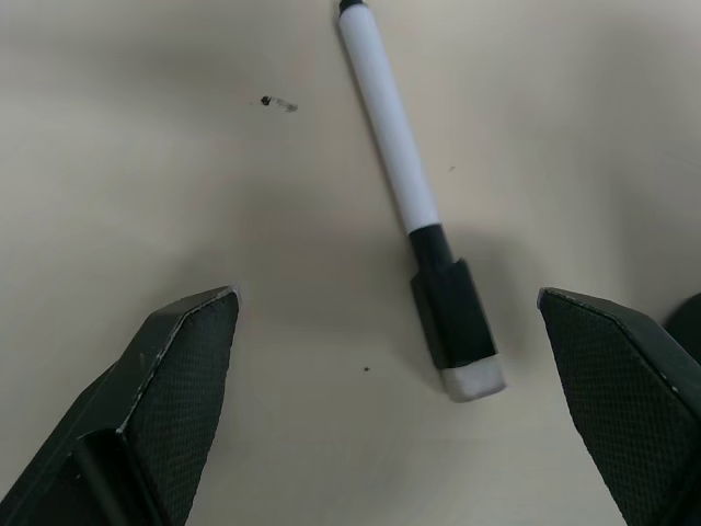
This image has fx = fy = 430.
Say the depth of the black cap at <452, 312>. Give it in mm. A rough figure will do. Just the number.
Answer:
99
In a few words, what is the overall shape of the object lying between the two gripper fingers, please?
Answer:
Long and thin, roughly cylindrical
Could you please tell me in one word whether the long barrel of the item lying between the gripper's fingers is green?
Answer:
White
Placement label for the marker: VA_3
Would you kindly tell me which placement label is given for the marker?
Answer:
The placement label given for the marker is VA_3.
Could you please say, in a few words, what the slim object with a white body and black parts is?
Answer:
A marker pen
Could you work out the distance between the black cap at <452, 312> and the spot at pixel <365, 87> (mm)? A rough figure will do. Just the number.
Answer:
62
Guess how far the spot at pixel <608, 419> is from the lens. Give it in mm. A rough figure will do. Just the number.
Answer:
73
